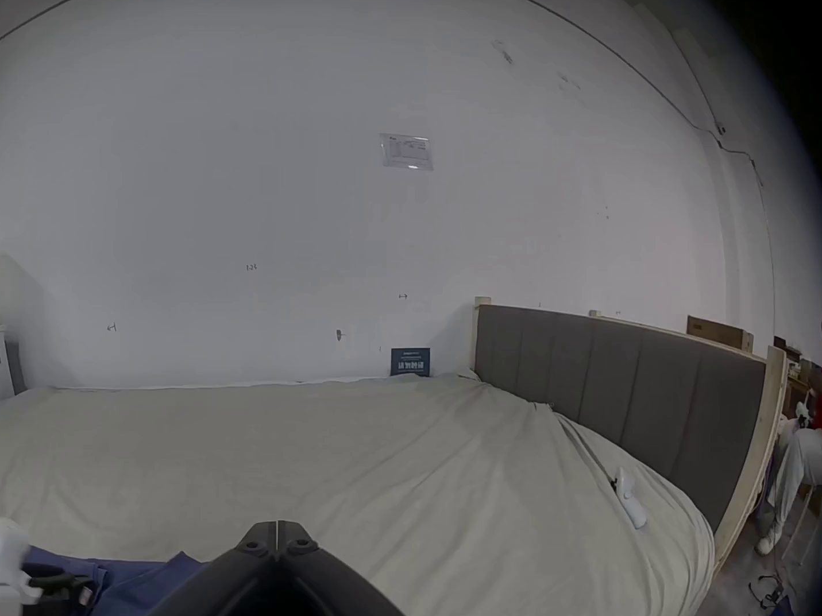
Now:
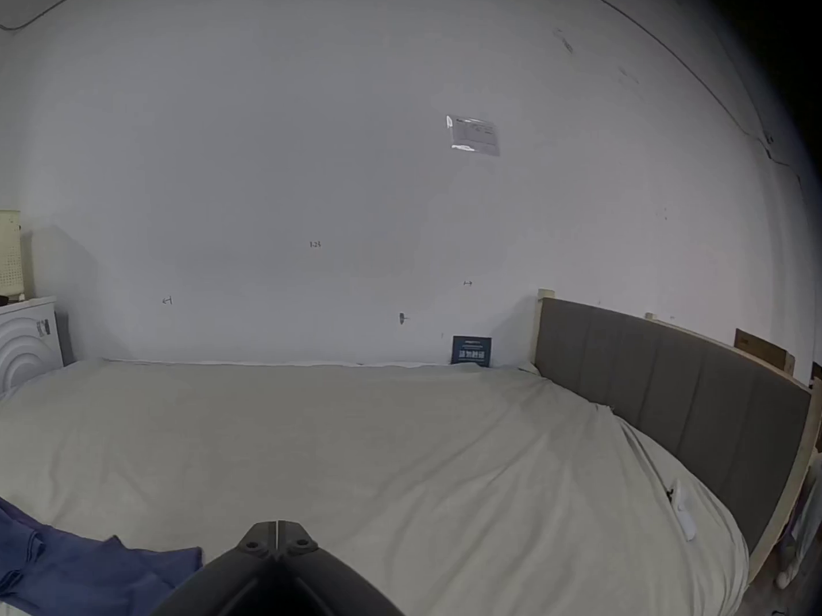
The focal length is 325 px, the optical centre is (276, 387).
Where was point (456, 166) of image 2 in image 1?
[389, 183]
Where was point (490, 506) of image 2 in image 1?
[414, 510]
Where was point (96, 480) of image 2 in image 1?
[39, 501]
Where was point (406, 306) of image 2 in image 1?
[342, 323]
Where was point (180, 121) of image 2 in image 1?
[124, 150]
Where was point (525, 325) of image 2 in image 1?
[463, 333]
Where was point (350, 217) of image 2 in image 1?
[285, 239]
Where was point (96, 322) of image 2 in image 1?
[45, 351]
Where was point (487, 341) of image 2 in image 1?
[426, 352]
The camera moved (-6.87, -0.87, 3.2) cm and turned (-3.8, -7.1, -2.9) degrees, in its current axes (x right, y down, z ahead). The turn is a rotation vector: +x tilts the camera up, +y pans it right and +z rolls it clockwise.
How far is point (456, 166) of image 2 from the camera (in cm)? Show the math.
Same point in image 1: (389, 183)
Lens distortion: too large to triangulate
Estimated depth ≈ 95.7 cm
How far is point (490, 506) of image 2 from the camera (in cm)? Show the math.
Same point in image 1: (414, 510)
Lens distortion: too large to triangulate
Estimated depth ≈ 42.1 cm
